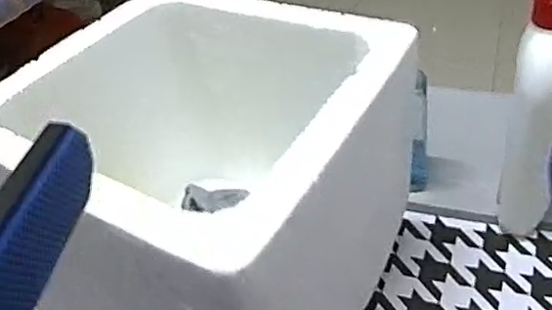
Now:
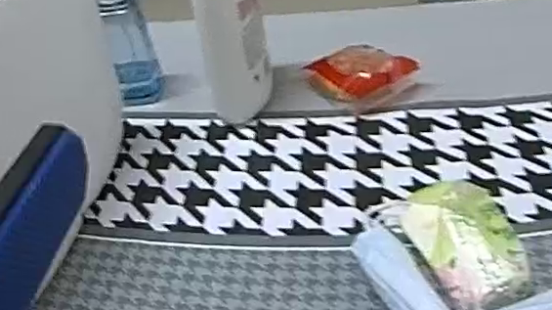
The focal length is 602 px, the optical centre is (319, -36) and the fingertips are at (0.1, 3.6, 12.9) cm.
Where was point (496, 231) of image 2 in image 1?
out of view
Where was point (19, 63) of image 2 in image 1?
[348, 195]
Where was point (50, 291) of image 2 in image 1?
out of view
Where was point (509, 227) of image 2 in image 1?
out of view
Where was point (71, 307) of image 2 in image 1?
out of view
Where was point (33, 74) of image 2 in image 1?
[351, 197]
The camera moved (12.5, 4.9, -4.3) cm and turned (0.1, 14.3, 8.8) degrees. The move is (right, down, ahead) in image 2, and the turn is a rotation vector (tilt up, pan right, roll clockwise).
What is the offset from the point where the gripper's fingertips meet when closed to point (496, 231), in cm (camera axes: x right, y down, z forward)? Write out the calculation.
Match in image 1: out of view, so can't triangulate
Depth by eye ≈ 27.3 cm
Right of the camera ≈ 9.0 cm
Down from the camera ≈ 13.5 cm
Offset = (right, down, depth) − fingertips = (9.0, 13.5, 27.3) − (0.1, 3.6, 12.9) = (8.9, 9.9, 14.4) cm
Would closing now pinch that exact spot? no
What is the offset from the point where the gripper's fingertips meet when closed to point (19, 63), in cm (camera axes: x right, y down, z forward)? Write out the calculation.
Match in image 1: (348, 195)
Lens distortion: too large to triangulate
Depth by eye ≈ 28.3 cm
Right of the camera ≈ -15.7 cm
Down from the camera ≈ 5.2 cm
Offset = (right, down, depth) − fingertips = (-15.7, 5.2, 28.3) − (0.1, 3.6, 12.9) = (-15.8, 1.6, 15.4) cm
Would closing now pinch that exact spot? no
